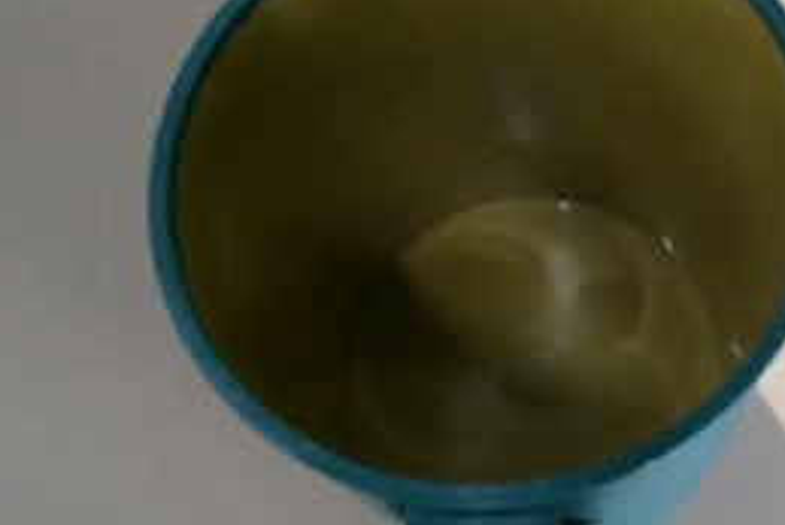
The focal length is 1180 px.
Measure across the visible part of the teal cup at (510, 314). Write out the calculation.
True size: about 7.8 cm
Edge pixels: (165, 115), (721, 436)
Apparent size = sqrt((721 - 165)^2 + (436 - 115)^2) = 642 px
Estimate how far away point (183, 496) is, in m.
0.59
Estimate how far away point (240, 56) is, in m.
0.16
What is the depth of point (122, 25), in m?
0.46
